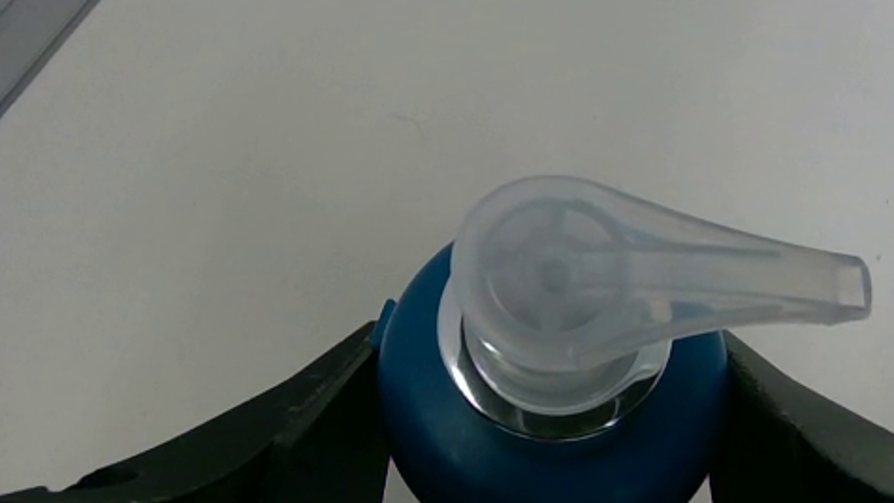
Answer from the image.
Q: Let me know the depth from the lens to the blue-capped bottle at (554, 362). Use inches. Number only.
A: 3
